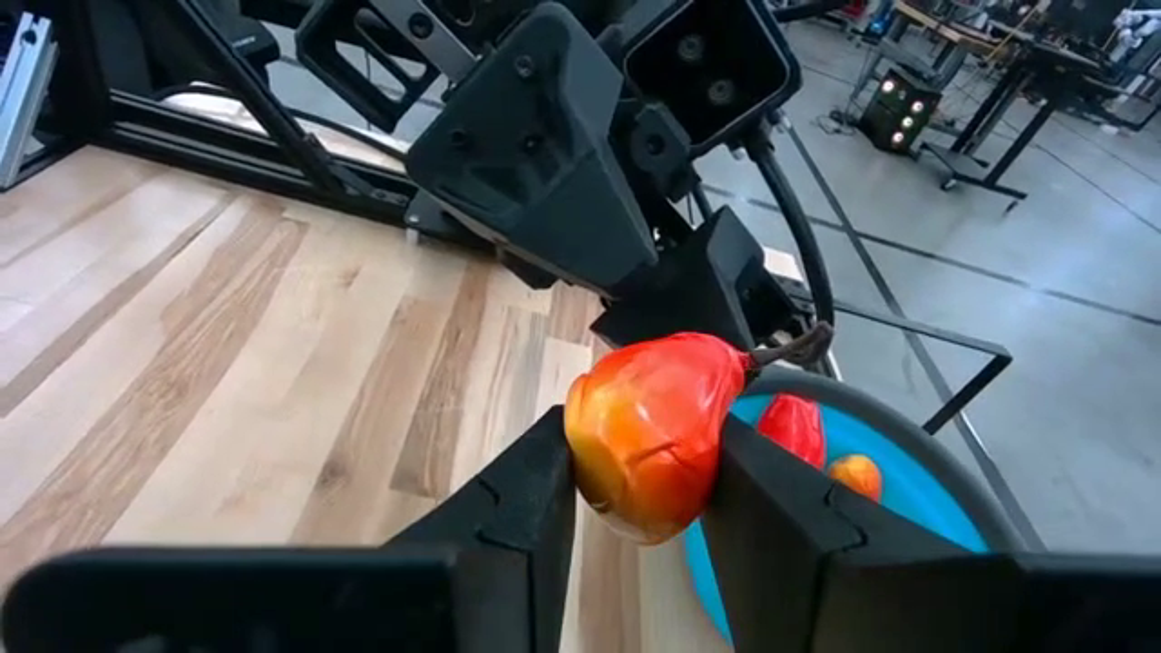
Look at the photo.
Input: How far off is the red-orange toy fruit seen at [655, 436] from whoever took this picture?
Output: Around 8.4cm.
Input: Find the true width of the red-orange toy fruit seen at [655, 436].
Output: Around 2.4cm.
